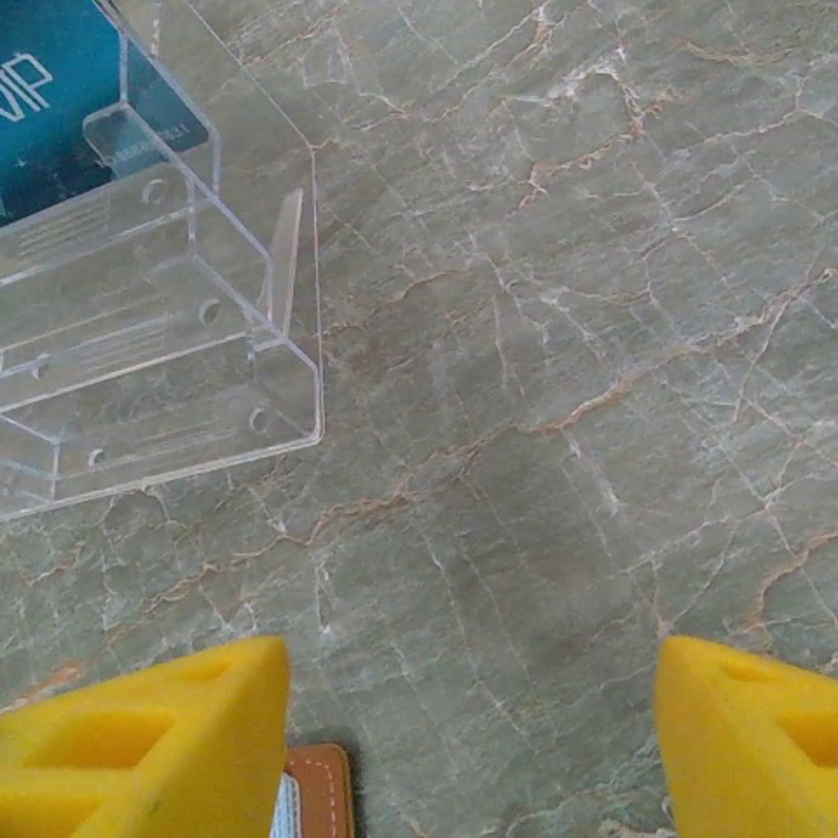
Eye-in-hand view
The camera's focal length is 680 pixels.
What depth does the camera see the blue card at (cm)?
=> ~15.2 cm
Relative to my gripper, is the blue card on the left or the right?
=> left
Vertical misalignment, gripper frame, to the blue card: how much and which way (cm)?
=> up: 7.4 cm
